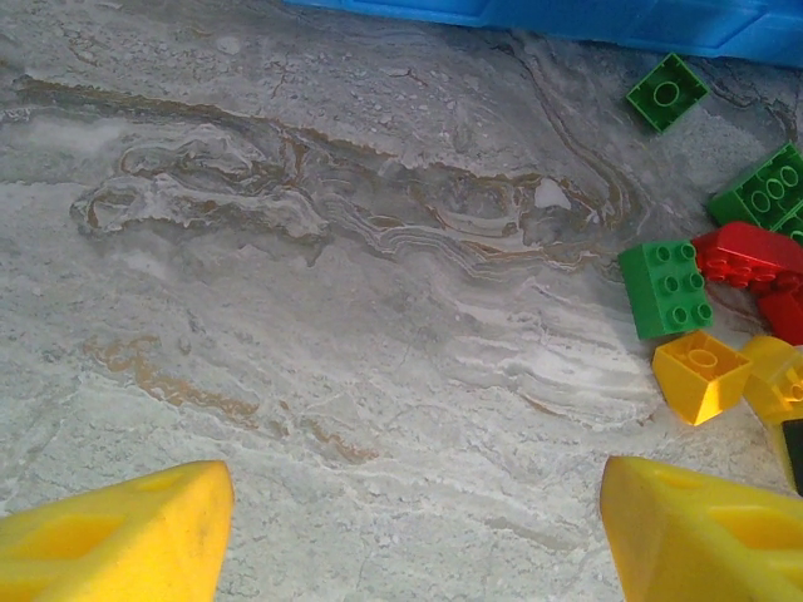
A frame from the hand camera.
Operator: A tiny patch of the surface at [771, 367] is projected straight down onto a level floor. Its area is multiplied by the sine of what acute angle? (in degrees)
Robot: about 29 degrees
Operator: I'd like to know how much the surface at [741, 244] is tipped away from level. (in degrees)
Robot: about 2 degrees
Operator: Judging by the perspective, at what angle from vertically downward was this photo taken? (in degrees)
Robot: about 19 degrees
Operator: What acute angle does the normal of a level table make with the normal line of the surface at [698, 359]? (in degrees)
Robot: about 46 degrees
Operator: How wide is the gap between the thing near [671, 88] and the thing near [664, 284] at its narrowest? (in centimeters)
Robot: about 7.4 centimetres
